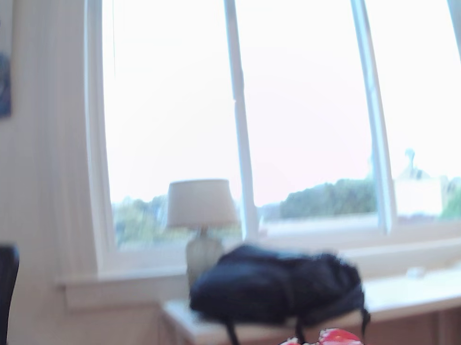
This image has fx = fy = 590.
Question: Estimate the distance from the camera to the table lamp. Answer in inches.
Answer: 63.4

